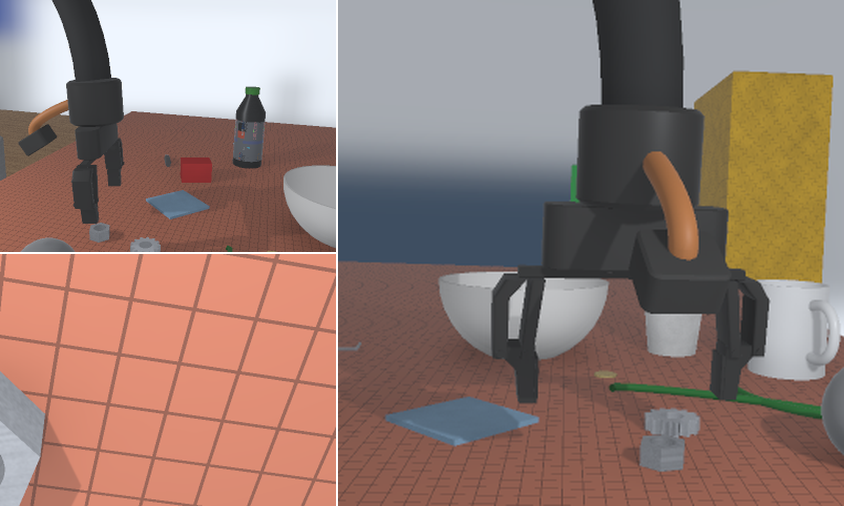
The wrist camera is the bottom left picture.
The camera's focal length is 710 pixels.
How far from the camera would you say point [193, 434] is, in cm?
14.3 centimeters
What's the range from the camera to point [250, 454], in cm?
14.6 centimeters
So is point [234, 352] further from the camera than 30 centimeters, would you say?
no
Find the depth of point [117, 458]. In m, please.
0.144 meters
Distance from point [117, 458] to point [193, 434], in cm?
1.6 centimeters
